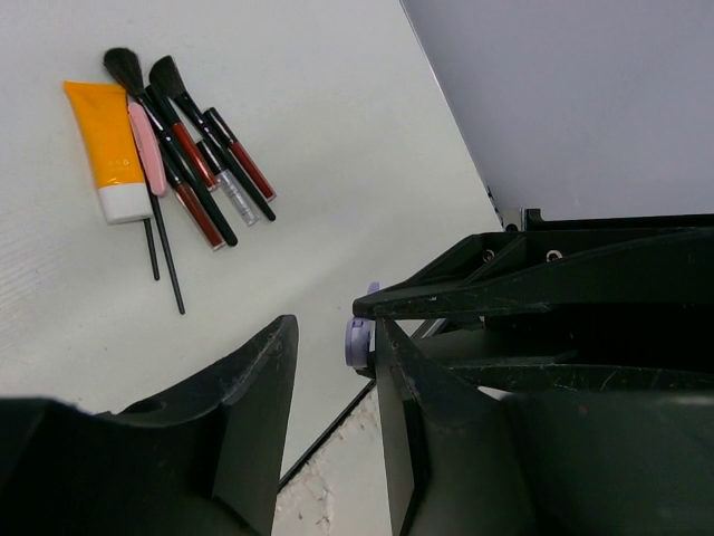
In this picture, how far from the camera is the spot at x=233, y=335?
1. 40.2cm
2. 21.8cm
1.
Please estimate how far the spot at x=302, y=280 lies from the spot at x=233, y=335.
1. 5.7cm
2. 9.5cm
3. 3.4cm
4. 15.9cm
2.
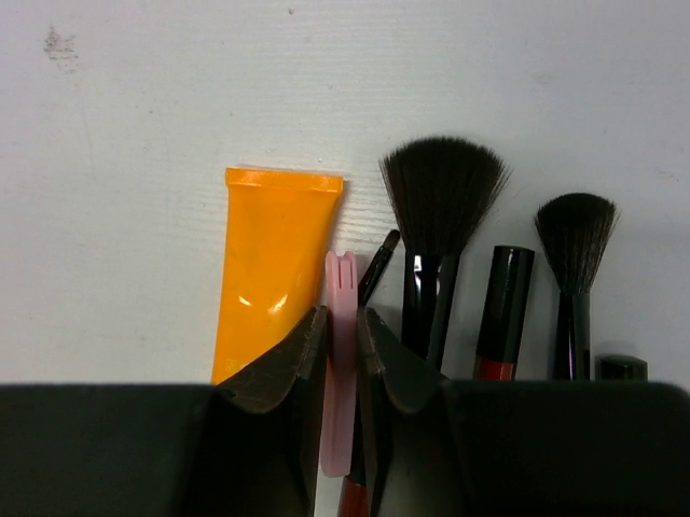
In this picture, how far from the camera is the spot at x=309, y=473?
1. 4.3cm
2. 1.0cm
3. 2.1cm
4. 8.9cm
4.
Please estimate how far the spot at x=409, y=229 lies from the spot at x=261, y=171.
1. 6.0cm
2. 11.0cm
1.
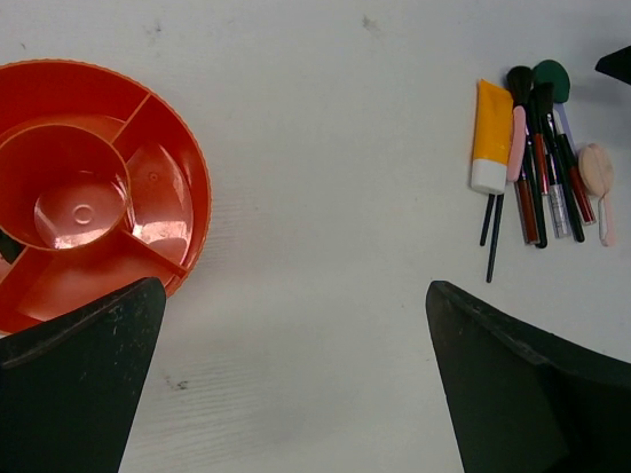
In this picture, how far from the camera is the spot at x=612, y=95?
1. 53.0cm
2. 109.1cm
1.
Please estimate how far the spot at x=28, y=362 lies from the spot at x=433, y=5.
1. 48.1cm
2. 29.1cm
1.
